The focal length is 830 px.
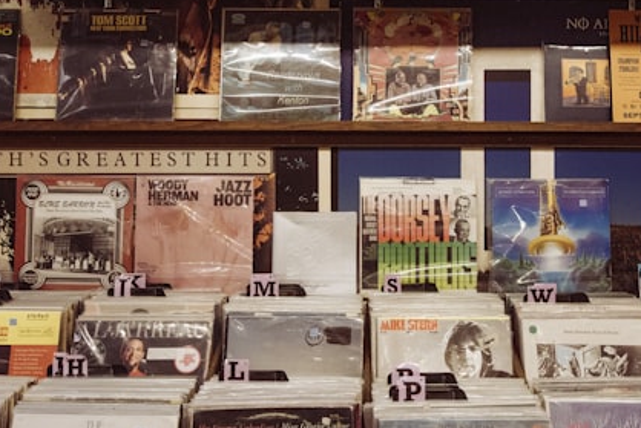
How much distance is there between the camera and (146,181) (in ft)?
7.34

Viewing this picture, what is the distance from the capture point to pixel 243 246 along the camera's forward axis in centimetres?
224

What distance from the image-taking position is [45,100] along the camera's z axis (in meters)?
2.26

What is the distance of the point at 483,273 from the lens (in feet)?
7.21

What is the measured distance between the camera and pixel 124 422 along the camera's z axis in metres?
1.68

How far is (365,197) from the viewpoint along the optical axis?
2197mm

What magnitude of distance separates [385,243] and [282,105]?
46 centimetres

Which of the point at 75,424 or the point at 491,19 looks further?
the point at 491,19

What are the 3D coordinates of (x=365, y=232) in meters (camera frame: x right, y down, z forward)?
(0.12, 0.05, 2.19)

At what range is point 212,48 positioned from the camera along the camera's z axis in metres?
2.22

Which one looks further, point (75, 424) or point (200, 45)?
point (200, 45)

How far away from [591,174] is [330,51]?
30.4 inches

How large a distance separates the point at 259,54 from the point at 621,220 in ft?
3.49

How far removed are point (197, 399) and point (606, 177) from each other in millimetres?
1213

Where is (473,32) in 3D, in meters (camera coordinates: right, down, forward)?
(0.41, -0.49, 2.18)

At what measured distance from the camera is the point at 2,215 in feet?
7.42

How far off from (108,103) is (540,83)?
1.15m

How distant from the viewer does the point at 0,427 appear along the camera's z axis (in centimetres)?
170

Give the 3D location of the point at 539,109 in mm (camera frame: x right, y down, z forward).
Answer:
(589, -282, 2186)

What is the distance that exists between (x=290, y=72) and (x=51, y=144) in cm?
66
